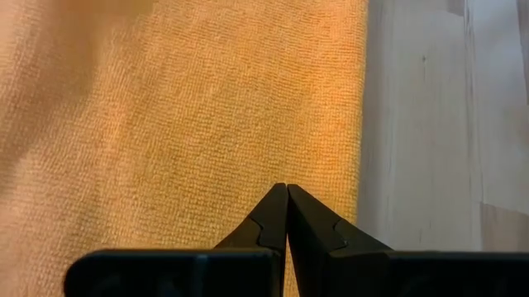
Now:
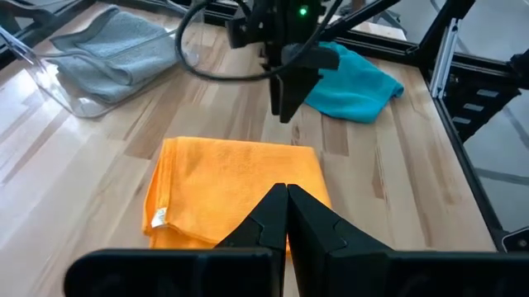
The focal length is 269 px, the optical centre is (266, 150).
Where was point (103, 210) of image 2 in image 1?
out of view
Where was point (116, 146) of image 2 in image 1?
out of view
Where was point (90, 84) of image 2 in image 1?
out of view
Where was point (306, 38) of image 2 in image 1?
moved
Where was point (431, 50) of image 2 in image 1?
out of view
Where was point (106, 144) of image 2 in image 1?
out of view
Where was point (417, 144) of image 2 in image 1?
out of view
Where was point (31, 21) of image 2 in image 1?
out of view
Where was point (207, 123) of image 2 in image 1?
out of view
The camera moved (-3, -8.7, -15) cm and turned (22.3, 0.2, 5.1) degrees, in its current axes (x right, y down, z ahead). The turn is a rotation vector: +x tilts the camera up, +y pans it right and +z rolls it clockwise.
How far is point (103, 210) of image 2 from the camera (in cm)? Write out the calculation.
Match in image 1: out of view, so can't triangulate
Depth ≈ 28.6 cm
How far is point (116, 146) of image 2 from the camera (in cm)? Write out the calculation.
Match in image 1: out of view, so can't triangulate
Depth ≈ 33.9 cm
